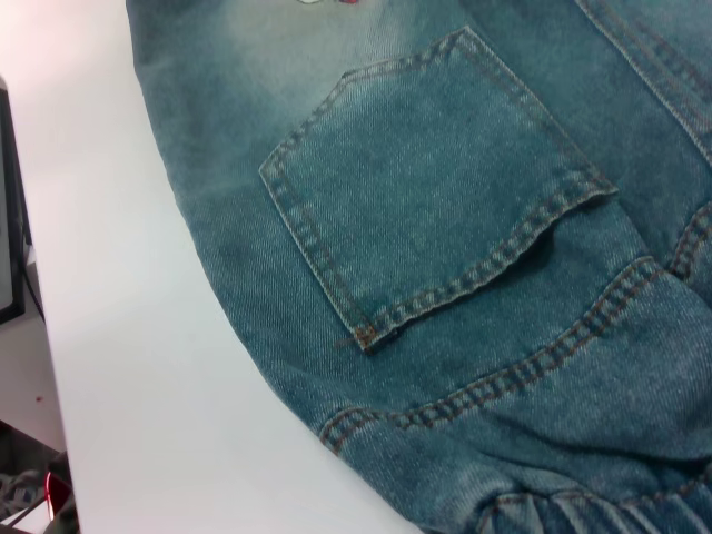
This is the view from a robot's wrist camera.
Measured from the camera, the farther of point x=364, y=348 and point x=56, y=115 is point x=56, y=115.
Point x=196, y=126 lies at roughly 34.7 centimeters from the camera.
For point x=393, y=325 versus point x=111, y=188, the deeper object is point x=111, y=188.
